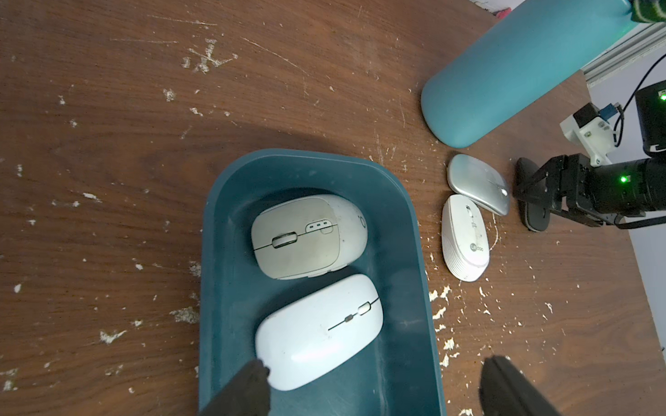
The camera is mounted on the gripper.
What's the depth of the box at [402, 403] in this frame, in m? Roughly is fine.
The camera is 0.26m from the box at [402, 403].
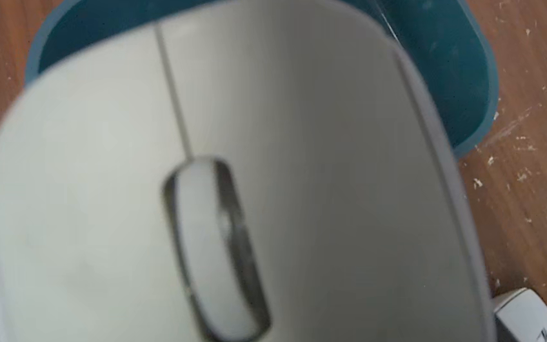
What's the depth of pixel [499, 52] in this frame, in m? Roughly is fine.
The camera is 0.34m from pixel [499, 52].
